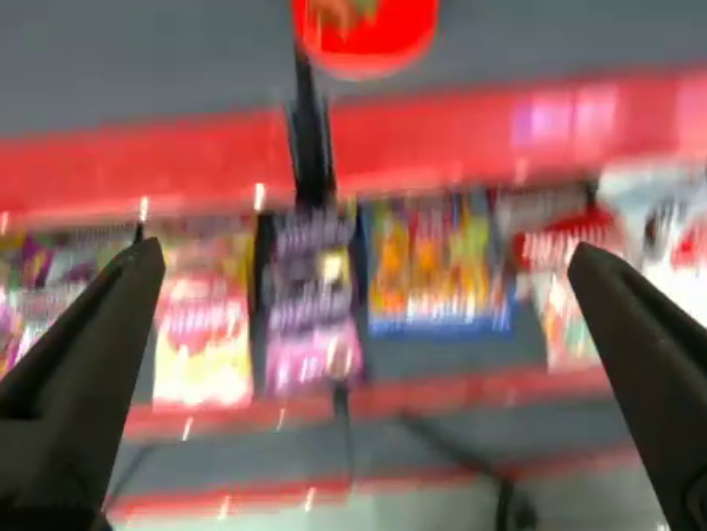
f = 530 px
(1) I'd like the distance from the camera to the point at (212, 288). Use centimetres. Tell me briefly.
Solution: The estimated depth of the point at (212, 288) from the camera is 58.8cm.
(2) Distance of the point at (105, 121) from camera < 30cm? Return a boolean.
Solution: true
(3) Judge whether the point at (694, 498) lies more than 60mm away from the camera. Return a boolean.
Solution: true
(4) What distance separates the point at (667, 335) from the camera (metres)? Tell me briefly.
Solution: The camera sees the point at (667, 335) at a depth of 0.096m.
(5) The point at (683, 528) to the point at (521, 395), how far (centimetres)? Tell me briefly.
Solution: The point at (683, 528) and the point at (521, 395) sit about 54.9cm from each other.
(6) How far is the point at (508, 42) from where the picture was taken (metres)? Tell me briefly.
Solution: The camera sees the point at (508, 42) at a depth of 0.232m.
